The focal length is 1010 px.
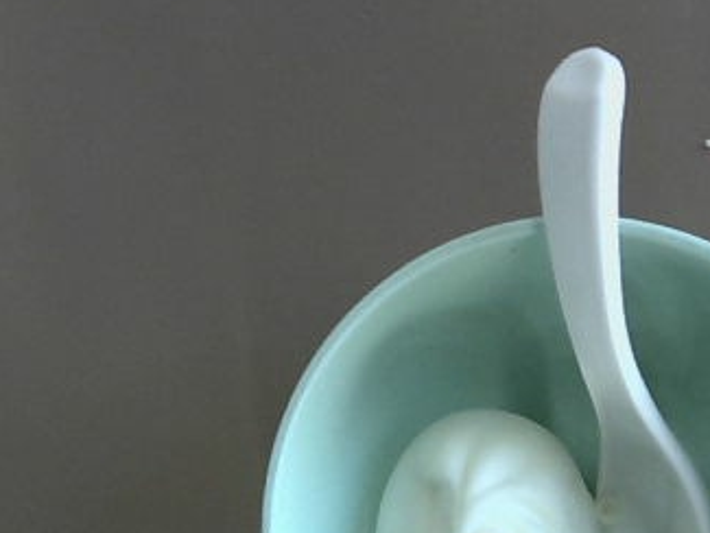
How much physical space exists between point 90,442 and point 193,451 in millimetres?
32

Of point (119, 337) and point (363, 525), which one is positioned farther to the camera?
point (119, 337)

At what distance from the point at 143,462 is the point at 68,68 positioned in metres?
0.116

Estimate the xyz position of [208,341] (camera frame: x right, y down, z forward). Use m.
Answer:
(-0.040, 0.021, 0.289)

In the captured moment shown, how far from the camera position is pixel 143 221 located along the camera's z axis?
29.5cm

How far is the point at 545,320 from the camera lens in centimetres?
22.9

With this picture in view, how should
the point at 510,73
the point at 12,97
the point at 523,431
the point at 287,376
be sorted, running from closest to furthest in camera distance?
the point at 523,431
the point at 510,73
the point at 287,376
the point at 12,97

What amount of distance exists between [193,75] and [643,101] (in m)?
0.126

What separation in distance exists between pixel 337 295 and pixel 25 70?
0.386ft

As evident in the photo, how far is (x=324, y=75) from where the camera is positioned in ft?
0.910

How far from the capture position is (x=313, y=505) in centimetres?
22.6

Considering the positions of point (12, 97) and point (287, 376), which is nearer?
point (287, 376)

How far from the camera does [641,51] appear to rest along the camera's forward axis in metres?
0.250

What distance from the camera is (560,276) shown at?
0.648 ft

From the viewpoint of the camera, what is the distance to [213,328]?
0.947 feet

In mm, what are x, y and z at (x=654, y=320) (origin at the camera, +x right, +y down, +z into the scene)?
(66, 12, 220)

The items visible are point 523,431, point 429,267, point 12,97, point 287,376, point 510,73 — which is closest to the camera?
point 429,267

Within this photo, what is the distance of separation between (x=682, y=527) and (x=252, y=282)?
0.130 meters

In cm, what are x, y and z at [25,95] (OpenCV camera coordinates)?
(-9.7, -5.1, 30.7)

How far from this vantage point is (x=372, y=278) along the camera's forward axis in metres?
0.274

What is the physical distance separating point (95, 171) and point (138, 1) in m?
0.051

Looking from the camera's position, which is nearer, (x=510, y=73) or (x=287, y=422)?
(x=287, y=422)

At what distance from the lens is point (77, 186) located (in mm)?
302
